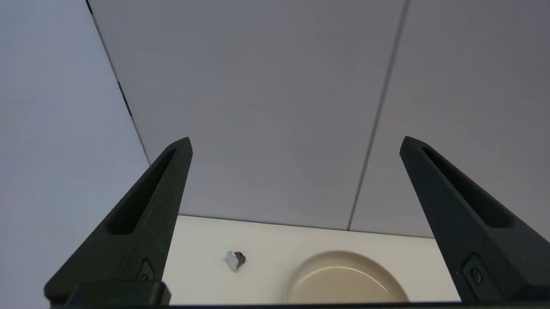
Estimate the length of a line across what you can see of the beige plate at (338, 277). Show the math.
Physical span ≈ 18.0 cm
Opposite edges: (292, 277), (393, 277)
Span in the image = 393 - 292 = 101 px
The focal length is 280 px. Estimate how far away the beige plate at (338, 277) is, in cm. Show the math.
Distance = focal length · physical span / span in the image = 280 · 18.0 / 101 = 49.9 cm
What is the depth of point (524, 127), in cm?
43.4
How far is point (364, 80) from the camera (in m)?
0.42
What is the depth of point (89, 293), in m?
0.06
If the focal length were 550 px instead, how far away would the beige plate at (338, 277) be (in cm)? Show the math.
Distance = focal length · physical span / span in the image = 550 · 18.0 / 101 = 98.0 cm
